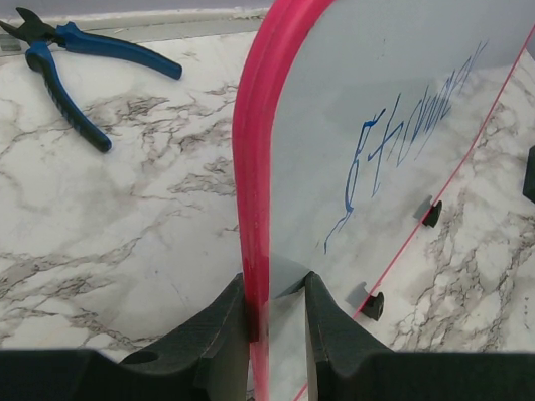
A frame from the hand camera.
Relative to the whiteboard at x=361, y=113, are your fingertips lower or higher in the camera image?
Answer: Lower.
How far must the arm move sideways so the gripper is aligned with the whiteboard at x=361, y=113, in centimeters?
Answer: Right 2.5 centimeters.
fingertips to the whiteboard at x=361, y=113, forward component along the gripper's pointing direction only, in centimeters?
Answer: Roughly 1.4 centimeters.
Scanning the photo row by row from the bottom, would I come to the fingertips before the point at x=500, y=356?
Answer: No.
